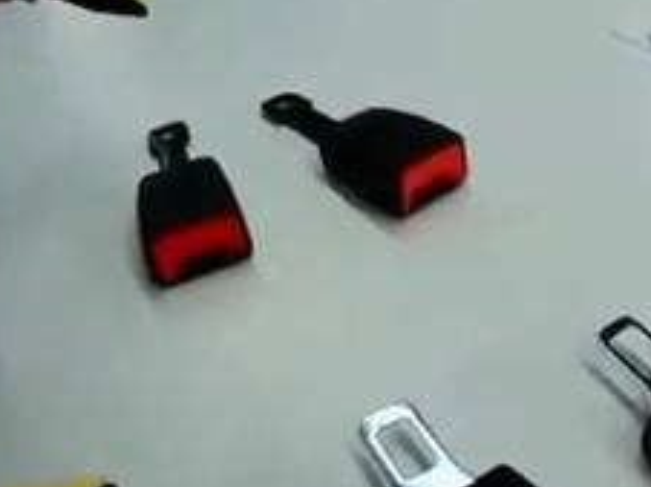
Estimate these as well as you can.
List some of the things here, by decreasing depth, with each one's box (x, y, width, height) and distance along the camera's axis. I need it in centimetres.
- black seat belt buckle: [262, 92, 208, 127], 28.0 cm
- black seat belt buckle: [138, 121, 115, 167], 26.0 cm

